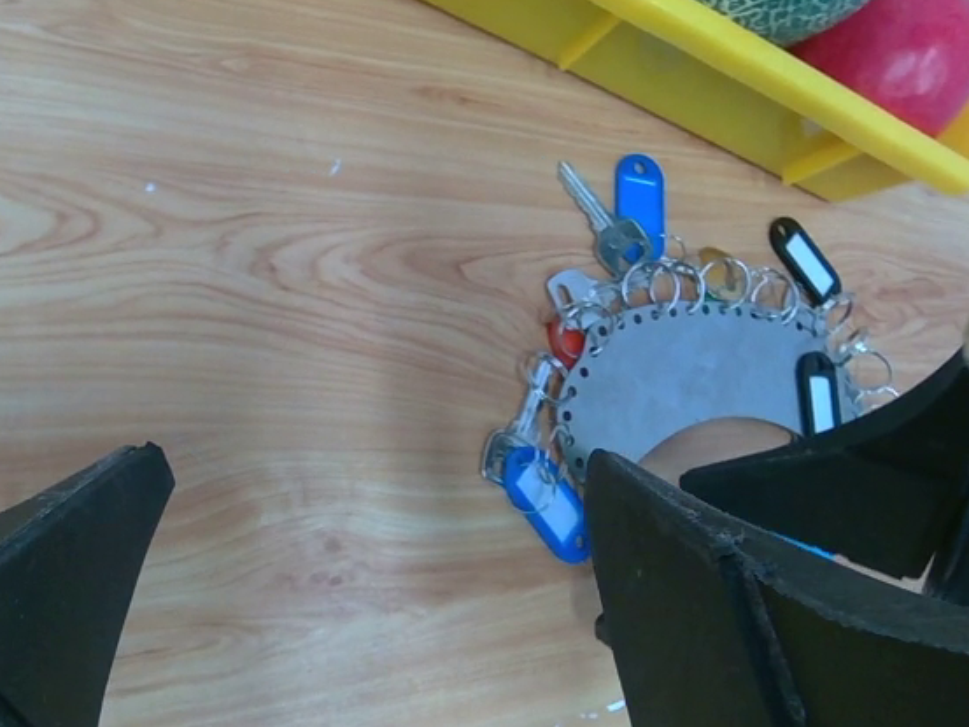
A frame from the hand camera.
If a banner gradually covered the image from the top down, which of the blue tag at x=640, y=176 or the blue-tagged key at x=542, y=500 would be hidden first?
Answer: The blue tag
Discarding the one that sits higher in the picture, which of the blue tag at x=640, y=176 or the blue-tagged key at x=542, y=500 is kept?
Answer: The blue-tagged key
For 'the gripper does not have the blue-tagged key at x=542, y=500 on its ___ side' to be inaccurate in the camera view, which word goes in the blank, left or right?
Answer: Right
